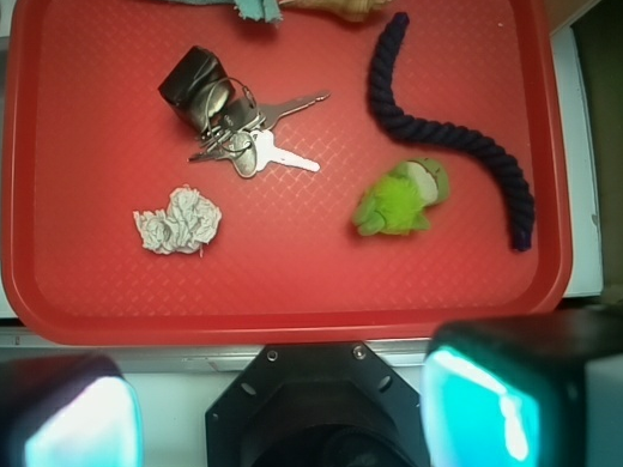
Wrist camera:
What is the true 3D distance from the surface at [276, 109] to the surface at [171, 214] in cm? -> 10.5
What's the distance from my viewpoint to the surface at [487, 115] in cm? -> 29.9
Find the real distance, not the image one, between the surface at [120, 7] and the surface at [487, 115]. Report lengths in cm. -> 28.8
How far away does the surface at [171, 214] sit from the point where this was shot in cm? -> 25.1
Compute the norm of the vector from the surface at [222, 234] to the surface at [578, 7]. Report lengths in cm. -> 29.4
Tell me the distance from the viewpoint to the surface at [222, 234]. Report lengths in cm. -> 27.5
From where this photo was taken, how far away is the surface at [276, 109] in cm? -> 28.2
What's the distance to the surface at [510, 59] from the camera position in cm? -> 30.5
